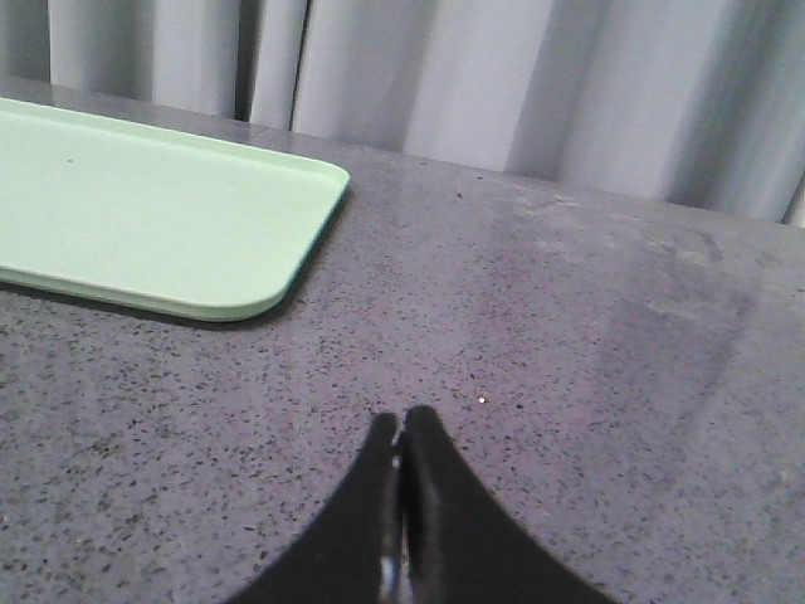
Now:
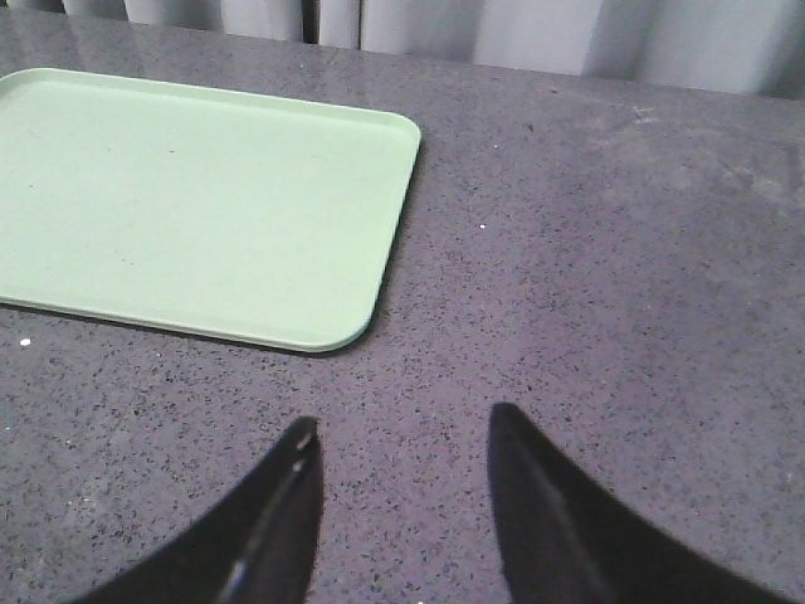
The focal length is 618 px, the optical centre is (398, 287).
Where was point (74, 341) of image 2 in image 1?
out of view
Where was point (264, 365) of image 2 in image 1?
[138, 331]
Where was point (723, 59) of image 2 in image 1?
[633, 167]
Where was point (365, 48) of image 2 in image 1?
[296, 130]
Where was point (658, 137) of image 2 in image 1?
[581, 215]
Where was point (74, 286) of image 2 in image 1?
out of view
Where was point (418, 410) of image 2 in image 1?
[335, 385]
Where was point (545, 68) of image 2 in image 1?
[469, 165]
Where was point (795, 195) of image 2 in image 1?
[719, 264]
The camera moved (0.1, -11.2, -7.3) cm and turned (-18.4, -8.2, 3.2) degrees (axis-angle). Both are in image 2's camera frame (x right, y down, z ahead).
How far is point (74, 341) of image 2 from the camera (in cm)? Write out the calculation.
Match in image 1: out of view, so can't triangulate
Depth ≈ 36.3 cm
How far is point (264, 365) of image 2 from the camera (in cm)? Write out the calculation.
Match in image 1: (138, 331)
Lens distortion: small
Without the rotation = (138, 331) rotated by (18.4, 8.2, -3.2) degrees = (230, 144)
Parallax in y = 144 − 365 = -221 px
Pixels from centre = 144 − 287 = -143 px
Depth = (focal length × move down − pixels from centre × move ahead) ÷ parallax = (618 × (-11.2) − (-143) × (-7.3)) ÷ (-221) = (-6921.6 − 1043.9) ÷ (-221) = -7965.5 ÷ (-221) = 36.0 cm
